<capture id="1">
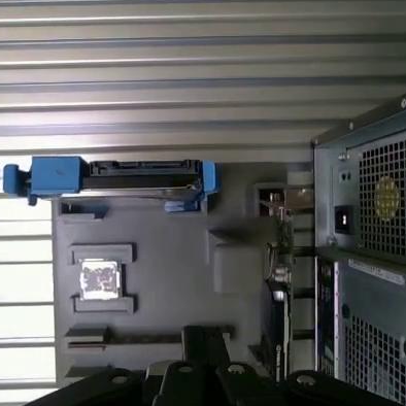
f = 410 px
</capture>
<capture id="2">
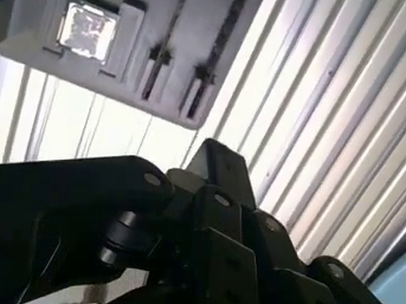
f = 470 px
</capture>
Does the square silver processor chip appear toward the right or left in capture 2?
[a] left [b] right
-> a
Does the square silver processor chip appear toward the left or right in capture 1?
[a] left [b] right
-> a
